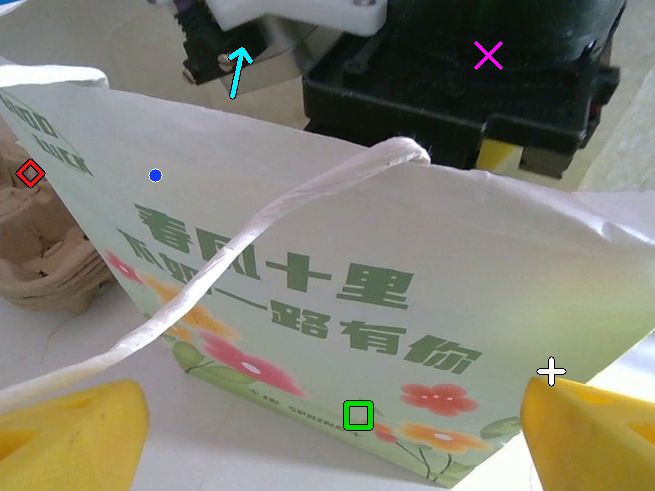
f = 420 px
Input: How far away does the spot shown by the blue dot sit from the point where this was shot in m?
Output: 0.118 metres.
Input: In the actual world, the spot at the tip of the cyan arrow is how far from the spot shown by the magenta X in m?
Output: 0.082 metres.
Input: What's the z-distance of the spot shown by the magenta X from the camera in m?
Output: 0.093 metres.
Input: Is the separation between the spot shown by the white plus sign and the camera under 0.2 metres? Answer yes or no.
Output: Yes.
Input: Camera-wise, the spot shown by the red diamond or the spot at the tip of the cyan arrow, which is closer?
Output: The spot at the tip of the cyan arrow.
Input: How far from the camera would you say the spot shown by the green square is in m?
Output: 0.219 metres.
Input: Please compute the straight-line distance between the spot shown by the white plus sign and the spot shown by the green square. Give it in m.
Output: 0.126 metres.
